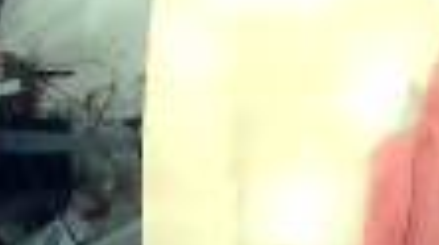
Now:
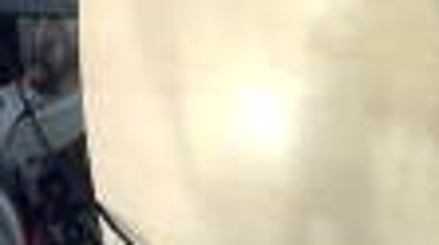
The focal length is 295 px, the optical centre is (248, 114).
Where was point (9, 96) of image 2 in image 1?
[66, 229]
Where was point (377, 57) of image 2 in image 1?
out of view
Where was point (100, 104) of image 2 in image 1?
out of view
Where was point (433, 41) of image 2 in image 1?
out of view
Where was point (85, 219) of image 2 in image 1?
out of view
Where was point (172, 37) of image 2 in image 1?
out of view
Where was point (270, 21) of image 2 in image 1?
out of view
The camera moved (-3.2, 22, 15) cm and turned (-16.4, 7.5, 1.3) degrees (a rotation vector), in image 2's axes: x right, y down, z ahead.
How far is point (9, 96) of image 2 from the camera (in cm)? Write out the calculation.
Same point in image 1: (66, 229)
Lens distortion: too large to triangulate
Depth by eye ~ 75.9 cm
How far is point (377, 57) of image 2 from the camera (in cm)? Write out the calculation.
Same point in image 1: out of view, so can't triangulate
Depth by eye ~ 16.3 cm
